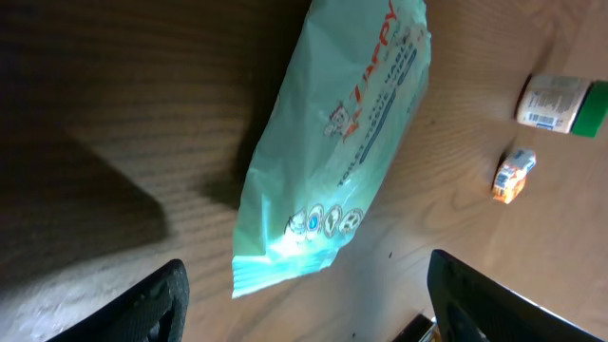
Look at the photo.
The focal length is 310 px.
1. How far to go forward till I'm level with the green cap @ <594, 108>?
268 mm
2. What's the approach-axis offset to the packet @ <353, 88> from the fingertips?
31 mm
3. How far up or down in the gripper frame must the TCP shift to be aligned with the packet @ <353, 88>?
53 mm up
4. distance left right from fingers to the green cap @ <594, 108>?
324 mm right
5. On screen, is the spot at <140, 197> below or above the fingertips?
Above
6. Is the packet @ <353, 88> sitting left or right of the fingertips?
Right
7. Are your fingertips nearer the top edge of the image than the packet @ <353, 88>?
No
